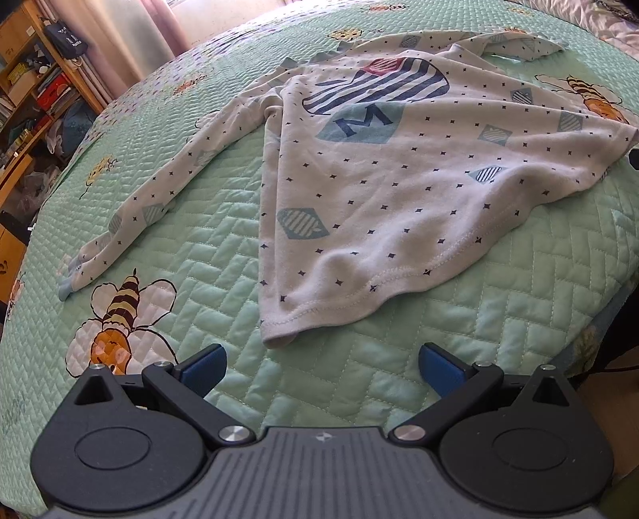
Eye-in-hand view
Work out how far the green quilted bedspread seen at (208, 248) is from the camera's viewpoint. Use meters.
Roughly 0.223 m from the viewpoint.
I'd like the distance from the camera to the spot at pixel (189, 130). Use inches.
14.9 in.
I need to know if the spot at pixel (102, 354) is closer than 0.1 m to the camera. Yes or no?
No.
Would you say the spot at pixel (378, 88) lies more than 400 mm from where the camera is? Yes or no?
No.
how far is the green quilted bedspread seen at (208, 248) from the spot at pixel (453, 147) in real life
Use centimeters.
About 21.2 cm apart.
